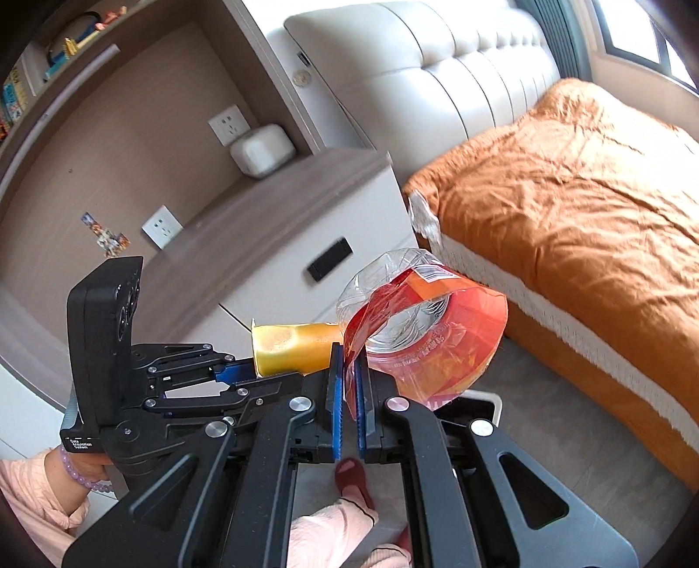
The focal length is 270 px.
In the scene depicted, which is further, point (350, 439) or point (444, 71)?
point (350, 439)

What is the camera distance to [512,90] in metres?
0.702

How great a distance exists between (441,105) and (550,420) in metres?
1.019

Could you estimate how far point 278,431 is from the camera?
0.066 m

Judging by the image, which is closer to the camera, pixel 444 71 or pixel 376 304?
pixel 376 304

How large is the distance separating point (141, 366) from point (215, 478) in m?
0.145

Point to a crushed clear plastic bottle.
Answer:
[420, 323]

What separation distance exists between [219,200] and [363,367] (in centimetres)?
62.9

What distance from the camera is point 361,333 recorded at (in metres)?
0.112

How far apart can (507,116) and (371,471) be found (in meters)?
1.385

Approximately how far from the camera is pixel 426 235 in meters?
0.670

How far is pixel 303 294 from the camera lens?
409 millimetres

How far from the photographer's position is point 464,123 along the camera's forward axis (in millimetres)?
651

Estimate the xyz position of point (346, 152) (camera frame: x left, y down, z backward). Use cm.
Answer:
(0.5, -23.5, -42.8)

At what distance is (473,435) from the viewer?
0.201 ft

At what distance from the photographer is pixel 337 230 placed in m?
0.388

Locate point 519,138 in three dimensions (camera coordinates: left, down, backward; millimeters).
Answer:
(-612, -535, -708)

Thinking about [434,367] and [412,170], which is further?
[412,170]
